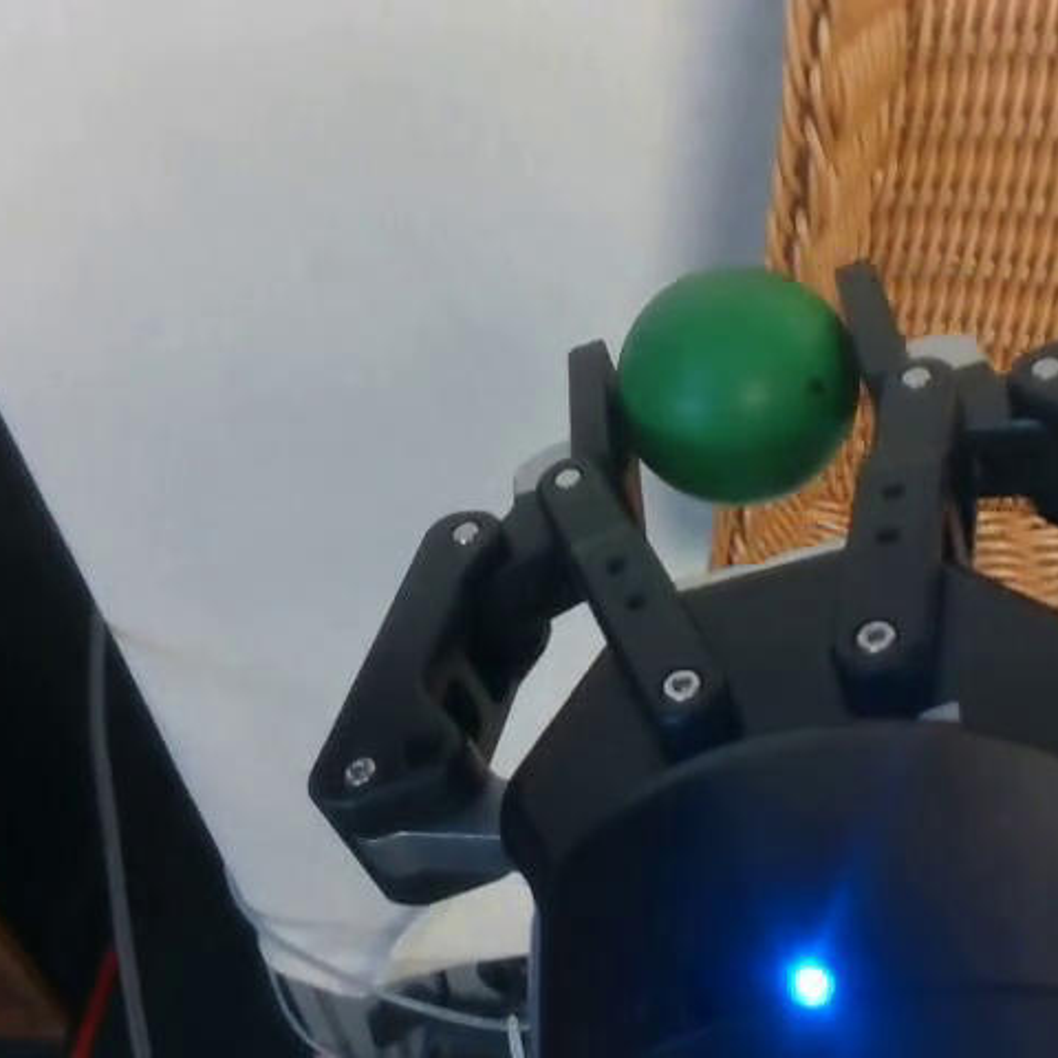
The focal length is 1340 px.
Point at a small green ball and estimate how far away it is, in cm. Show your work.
Position in the image: (735, 382)
Opposite edges: (627, 422), (848, 348)
Apparent span = √((848 - 627)² + (422 - 348)²) = 233 px
True span ≈ 3.5 cm
Distance from the camera = focal length × true span / apparent span = 1340 × 3.5 / 233 = 20.1 cm
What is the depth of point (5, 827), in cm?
109.6
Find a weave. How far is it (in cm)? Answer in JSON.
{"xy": [1032, 197], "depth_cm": 40.3}
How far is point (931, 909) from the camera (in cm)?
10.5
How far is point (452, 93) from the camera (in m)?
0.411
